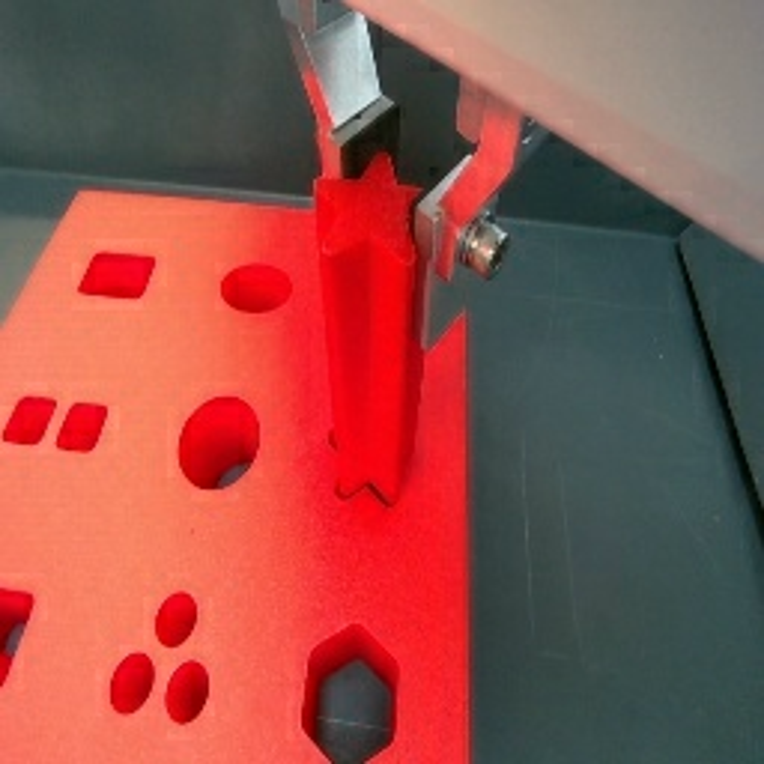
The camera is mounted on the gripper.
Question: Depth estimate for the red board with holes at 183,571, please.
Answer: The camera is 7.0 inches from the red board with holes at 183,571.

